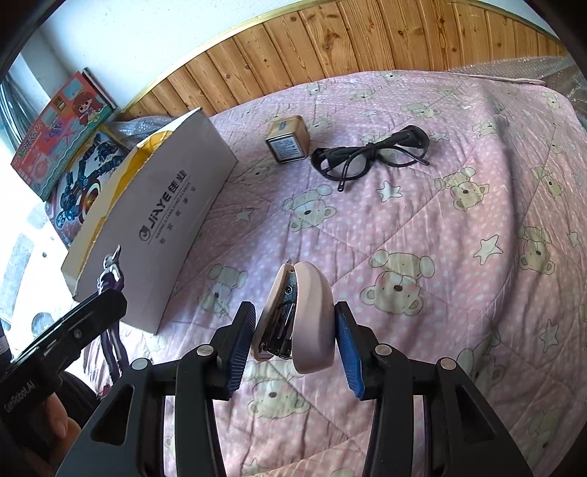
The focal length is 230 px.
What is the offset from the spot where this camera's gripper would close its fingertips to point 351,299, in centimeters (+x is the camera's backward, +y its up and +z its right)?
(-4.8, -0.4, 4.6)

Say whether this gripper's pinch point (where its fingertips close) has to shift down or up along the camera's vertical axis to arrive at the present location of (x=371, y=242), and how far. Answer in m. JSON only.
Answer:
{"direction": "up", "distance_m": 0.043}

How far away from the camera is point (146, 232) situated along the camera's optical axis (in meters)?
0.222

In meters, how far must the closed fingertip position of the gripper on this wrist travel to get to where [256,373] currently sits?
0.089

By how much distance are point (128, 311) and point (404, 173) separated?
349mm

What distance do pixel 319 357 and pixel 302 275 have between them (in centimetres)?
4.3

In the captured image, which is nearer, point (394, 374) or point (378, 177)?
point (394, 374)

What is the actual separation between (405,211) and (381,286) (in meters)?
0.080

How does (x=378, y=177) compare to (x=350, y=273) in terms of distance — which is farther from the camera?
(x=378, y=177)

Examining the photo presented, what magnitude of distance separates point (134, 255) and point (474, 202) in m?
0.365

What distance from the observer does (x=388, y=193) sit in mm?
216

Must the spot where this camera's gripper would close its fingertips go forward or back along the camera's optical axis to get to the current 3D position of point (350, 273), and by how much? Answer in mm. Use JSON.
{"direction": "forward", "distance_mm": 60}

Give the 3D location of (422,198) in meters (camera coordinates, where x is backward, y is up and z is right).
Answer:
(-0.198, 0.051, 0.130)

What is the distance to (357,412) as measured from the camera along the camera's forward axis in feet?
0.421

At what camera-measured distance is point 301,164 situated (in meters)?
0.292

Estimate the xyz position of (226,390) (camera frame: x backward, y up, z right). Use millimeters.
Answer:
(-64, -49, -23)

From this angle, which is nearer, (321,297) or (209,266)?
(321,297)

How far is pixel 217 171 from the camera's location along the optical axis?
12.58 inches

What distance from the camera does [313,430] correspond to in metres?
0.131

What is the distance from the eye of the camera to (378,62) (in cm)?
37.7

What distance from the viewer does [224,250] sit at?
260 mm

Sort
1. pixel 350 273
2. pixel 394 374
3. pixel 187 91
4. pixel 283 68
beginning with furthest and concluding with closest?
pixel 187 91 → pixel 283 68 → pixel 350 273 → pixel 394 374

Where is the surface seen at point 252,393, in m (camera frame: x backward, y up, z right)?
(-0.162, -0.124, -0.035)

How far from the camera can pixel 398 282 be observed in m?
0.169

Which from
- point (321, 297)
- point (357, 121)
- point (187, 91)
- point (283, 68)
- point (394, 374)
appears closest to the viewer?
point (394, 374)

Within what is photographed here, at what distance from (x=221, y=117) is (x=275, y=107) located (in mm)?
198

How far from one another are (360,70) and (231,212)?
0.478m
